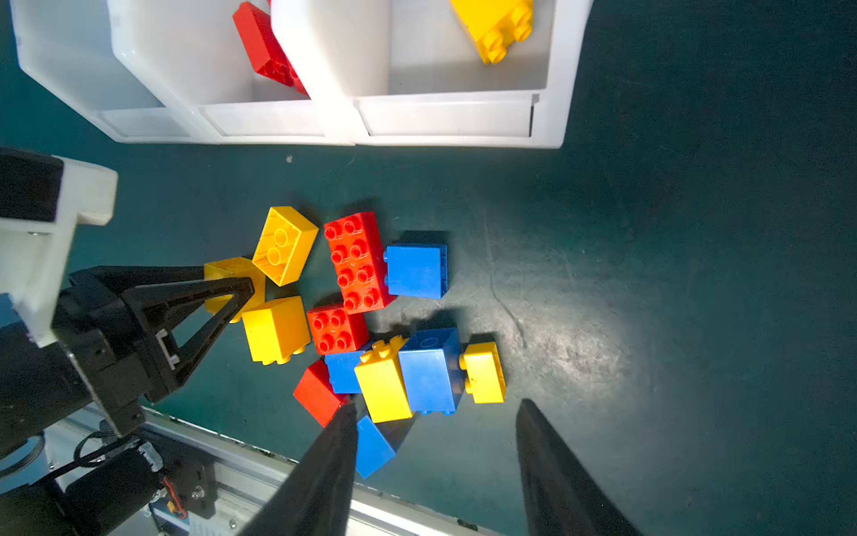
Input: Distance the end effector must still advance to draw even with the divider at (324, 55)? Roughly is fine.
Output: approximately 11 cm
Input: Report fingertip-to-red brick at (260, 42) range. Roughly is fine.
Output: approximately 23 cm
Input: Gripper needs to go left or right to reach the divider at (324, 55)?
Output: left
Input: How close are the fingertips to the binned yellow brick at (496, 23), distance-wise? Roughly is fine.
Output: approximately 17 cm
